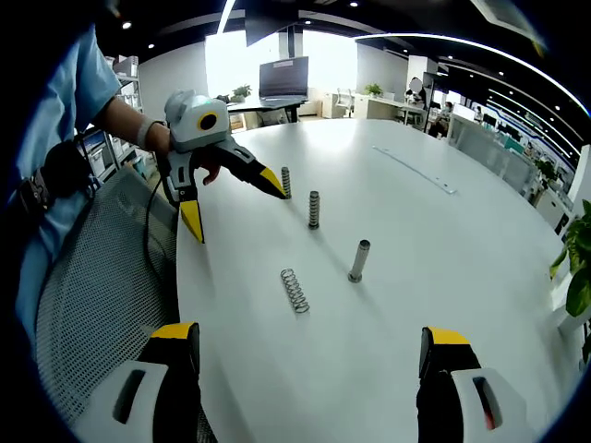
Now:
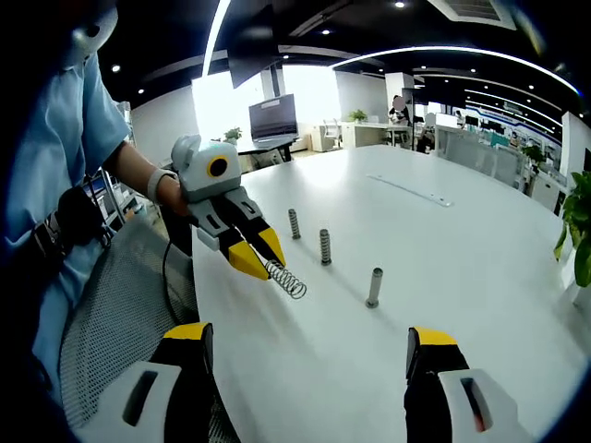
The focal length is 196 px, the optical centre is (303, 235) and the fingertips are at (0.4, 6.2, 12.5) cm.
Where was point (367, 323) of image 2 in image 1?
[348, 297]
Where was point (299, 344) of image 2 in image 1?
[275, 310]
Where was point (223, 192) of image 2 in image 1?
[210, 144]
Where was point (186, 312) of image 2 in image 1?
[166, 263]
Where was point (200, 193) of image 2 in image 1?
[189, 144]
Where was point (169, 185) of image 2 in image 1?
[158, 135]
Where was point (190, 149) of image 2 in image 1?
[183, 104]
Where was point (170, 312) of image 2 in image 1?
[148, 265]
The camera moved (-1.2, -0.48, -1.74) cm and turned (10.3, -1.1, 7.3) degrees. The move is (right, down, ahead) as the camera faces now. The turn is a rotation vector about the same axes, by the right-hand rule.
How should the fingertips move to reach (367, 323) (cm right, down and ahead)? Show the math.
Match in image 1: (348, 297)
Lens distortion: too large to triangulate
Estimated depth ≈ 20.9 cm
Right of the camera ≈ 7.5 cm
Down from the camera ≈ 10.5 cm
Offset = (right, down, depth) − fingertips = (7.5, 10.5, 20.9) − (0.4, 6.2, 12.5) = (7.1, 4.3, 8.4) cm
Between the fingers? no
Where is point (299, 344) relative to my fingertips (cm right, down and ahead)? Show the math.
Match in image 1: (275, 310)
Lens distortion: too large to triangulate
Estimated depth ≈ 19.8 cm
Right of the camera ≈ -0.5 cm
Down from the camera ≈ 12.3 cm
Offset = (right, down, depth) − fingertips = (-0.5, 12.3, 19.8) − (0.4, 6.2, 12.5) = (-0.9, 6.1, 7.3) cm
Between the fingers? no
